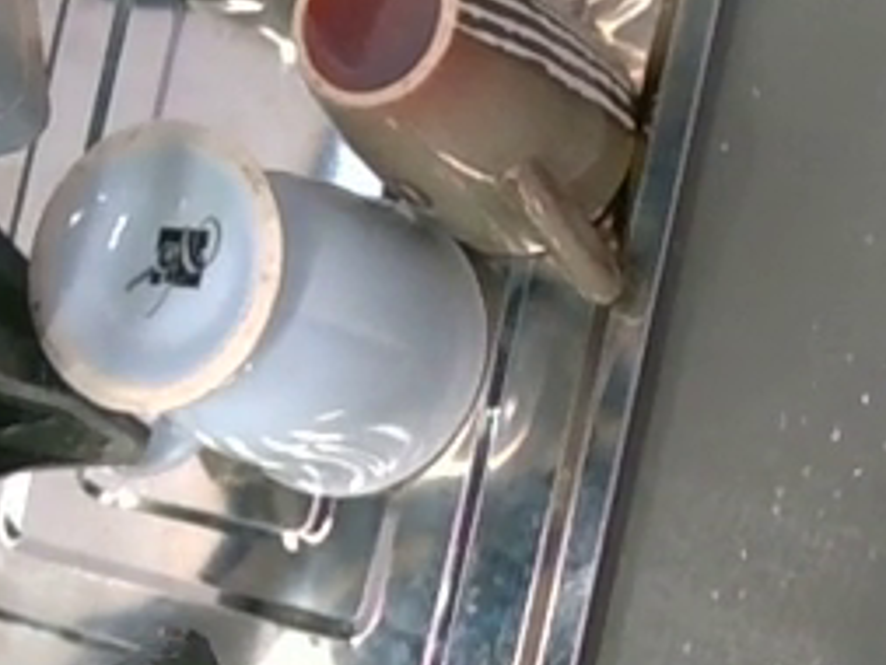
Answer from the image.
Could you tell me how far apart the mug at pixel <281, 323> and the tray at pixel <397, 638> really are? [meters] Answer in a sentence.
The distance separating the mug at pixel <281, 323> and the tray at pixel <397, 638> is roughly 0.114 m.
